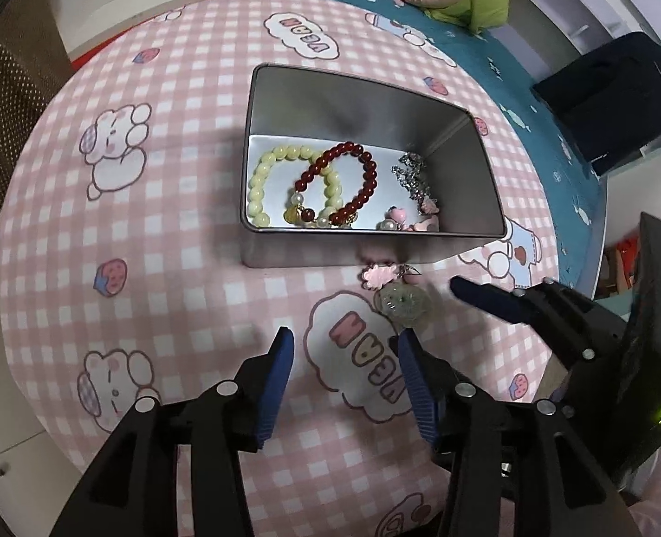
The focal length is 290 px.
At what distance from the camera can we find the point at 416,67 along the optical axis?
25.1cm

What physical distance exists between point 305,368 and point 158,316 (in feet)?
0.300

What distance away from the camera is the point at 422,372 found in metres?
0.088

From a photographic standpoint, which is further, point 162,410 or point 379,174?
point 379,174

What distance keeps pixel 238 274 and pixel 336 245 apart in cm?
6.5

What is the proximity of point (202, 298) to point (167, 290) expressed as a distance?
0.072 feet

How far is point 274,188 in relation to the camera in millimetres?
174

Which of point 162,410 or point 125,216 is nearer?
point 162,410

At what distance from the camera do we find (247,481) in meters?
0.134

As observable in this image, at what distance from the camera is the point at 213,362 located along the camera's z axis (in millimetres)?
146

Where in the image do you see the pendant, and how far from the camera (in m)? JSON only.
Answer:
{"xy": [404, 306], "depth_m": 0.184}

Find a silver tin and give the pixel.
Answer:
(299, 255)

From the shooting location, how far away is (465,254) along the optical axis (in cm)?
21.4

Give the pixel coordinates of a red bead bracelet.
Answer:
[369,169]

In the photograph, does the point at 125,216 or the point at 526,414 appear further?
the point at 125,216

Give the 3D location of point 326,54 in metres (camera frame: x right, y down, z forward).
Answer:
(-0.007, -0.203, 0.216)

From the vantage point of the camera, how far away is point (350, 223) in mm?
181

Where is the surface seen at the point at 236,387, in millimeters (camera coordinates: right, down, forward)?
(-29, 36, 78)

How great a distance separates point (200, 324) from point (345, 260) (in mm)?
92

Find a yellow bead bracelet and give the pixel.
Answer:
(257, 183)

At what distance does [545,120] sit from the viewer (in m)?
0.912

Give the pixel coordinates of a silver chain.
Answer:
(411, 178)
